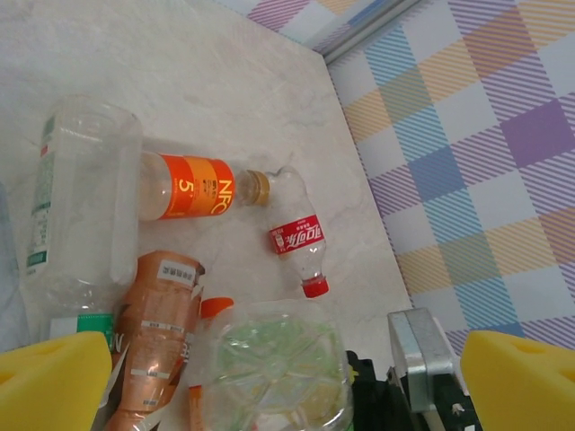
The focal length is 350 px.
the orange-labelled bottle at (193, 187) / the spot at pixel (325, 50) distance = 597 millimetres
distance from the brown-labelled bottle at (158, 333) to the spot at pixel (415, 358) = 165 millimetres
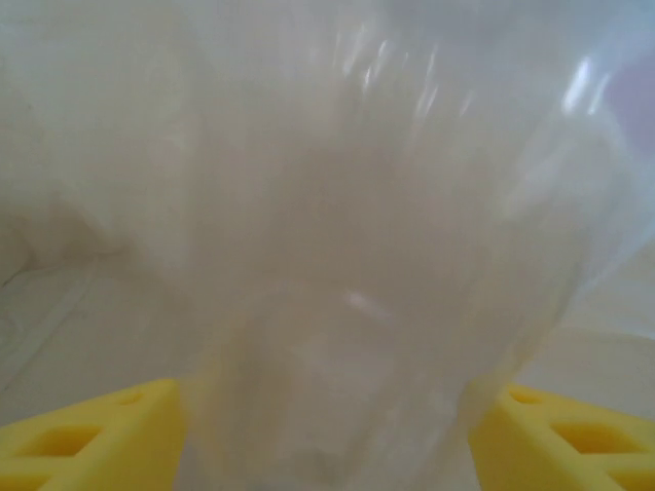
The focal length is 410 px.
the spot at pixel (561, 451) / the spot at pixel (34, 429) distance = 84 millimetres
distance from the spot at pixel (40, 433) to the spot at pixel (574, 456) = 84 millimetres
